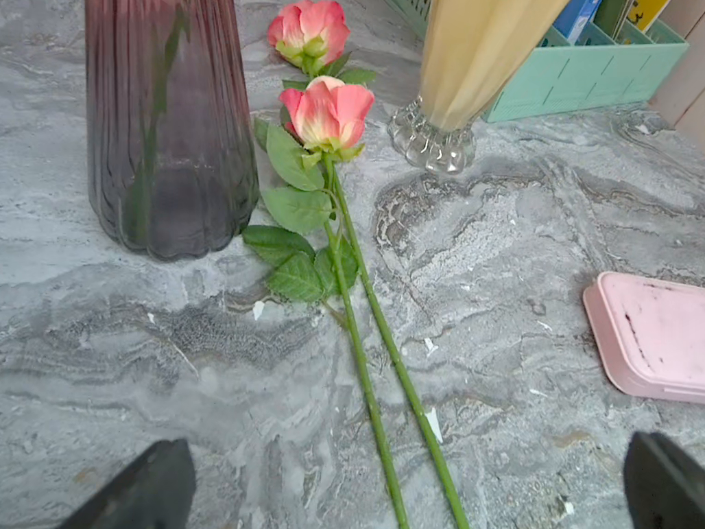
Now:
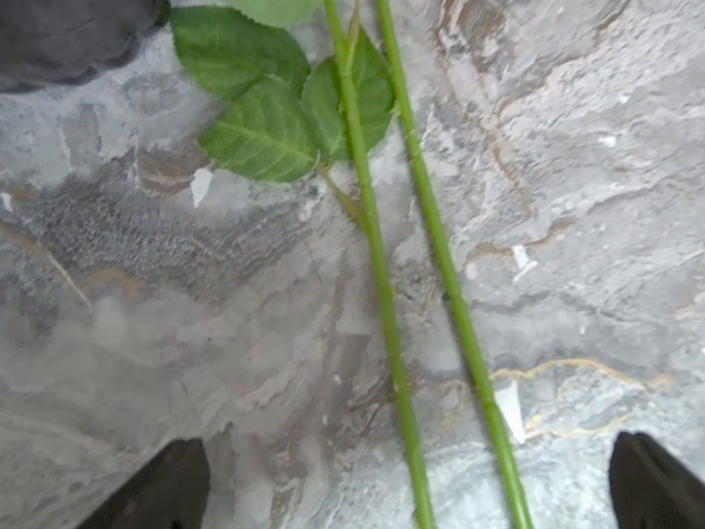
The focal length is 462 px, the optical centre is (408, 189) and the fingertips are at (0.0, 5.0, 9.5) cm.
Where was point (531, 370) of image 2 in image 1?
[442, 402]
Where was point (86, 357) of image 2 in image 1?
[195, 400]
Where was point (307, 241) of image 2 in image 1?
[316, 337]
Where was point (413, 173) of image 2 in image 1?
[370, 302]
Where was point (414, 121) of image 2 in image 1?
[368, 277]
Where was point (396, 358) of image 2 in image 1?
[369, 396]
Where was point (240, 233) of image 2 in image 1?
[280, 333]
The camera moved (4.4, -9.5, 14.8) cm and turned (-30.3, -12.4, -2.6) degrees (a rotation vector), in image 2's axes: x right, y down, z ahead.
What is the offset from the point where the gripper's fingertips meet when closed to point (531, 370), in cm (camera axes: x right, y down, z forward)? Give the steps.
In image 1: (442, 402)
Lens distortion: small
With the camera's turn undone = (442, 402) rotated by (30.3, 12.4, 2.6) degrees = (536, 150)
Disparity in y = 150 - 370 = -220 px
Pixels from centre = 150 - 189 = -39 px
Depth = (focal length * move down - pixels from centre * move ahead) / disparity = (462 * (-9.5) - (-39) * 14.8) / (-220) = (-4389 - (-577.2)) / (-220) = -3811.8 / (-220) = 17.3 cm
Right of the camera: about 4.6 cm
Down from the camera: about 6.3 cm
From the fingertips = (right, down, depth) - fingertips = (4.6, 6.3, 17.3) - (0.0, 5.0, 9.5) = (4.6, 1.3, 7.8) cm
Between the fingers? no
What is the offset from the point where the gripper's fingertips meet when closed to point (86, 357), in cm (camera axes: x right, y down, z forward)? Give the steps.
In image 1: (195, 400)
Lens distortion: small
With the camera's turn undone = (195, 400) rotated by (30.3, 12.4, 2.6) degrees = (317, 131)
Disparity in x = 317 - 86 = 231 px
Pixels from centre = 317 - 408 = -91 px
Depth = (focal length * move right - pixels from centre * move ahead) / disparity = (462 * 4.4 - (-91) * 14.8) / 231 = (2032.8 - (-1346.8)) / 231 = 3379.6 / 231 = 14.6 cm
Right of the camera: about -10.2 cm
Down from the camera: about 4.9 cm
From the fingertips = (right, down, depth) - fingertips = (-10.2, 4.9, 14.6) - (0.0, 5.0, 9.5) = (-10.2, -0.1, 5.1) cm
Between the fingers? no
